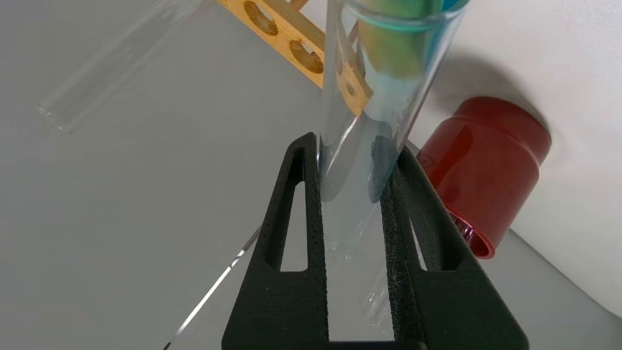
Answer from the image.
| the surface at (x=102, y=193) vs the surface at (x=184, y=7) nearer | the surface at (x=184, y=7) |
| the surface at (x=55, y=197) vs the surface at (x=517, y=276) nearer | the surface at (x=55, y=197) |
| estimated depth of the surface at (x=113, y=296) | 37.7 centimeters |
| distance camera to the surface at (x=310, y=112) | 42.2 centimeters |
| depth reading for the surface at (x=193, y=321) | 38.9 centimeters |
